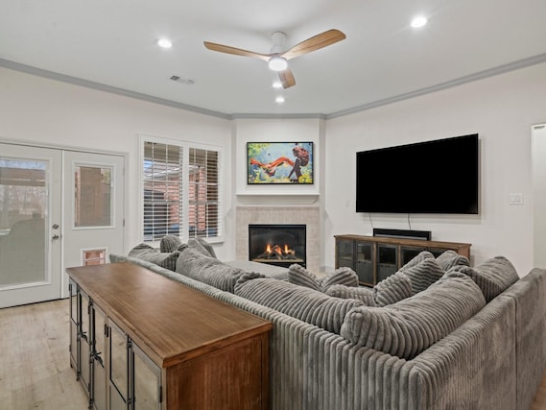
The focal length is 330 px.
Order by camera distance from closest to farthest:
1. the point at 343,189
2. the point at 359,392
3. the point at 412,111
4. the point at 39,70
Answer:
the point at 359,392 → the point at 39,70 → the point at 412,111 → the point at 343,189

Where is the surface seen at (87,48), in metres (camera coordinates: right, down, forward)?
(-1.99, -1.68, 3.53)

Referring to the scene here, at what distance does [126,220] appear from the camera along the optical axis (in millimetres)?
4805

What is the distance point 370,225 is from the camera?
5309 millimetres

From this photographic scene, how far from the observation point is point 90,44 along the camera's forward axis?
3.45 metres

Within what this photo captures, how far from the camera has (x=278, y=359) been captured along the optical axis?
1.21 m

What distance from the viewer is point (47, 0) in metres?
2.74

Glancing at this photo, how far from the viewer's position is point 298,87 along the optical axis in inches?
181

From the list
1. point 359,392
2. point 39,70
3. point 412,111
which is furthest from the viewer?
point 412,111

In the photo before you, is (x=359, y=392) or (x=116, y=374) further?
(x=116, y=374)

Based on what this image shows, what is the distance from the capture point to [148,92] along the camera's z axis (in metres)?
4.86

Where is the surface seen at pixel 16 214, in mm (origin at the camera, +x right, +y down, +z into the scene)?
(-3069, 116, 3962)

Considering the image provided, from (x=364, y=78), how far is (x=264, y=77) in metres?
1.31

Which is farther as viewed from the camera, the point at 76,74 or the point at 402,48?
the point at 76,74

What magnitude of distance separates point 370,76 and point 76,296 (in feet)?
13.0

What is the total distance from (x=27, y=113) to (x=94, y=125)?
736 millimetres

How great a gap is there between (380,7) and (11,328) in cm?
458

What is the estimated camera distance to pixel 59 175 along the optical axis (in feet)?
13.9

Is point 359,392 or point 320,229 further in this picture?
point 320,229

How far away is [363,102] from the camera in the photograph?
17.1 feet

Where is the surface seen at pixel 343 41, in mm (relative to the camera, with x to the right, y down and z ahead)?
(719, -1667, 3313)

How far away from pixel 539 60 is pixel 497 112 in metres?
0.65

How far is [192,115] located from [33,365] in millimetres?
4118
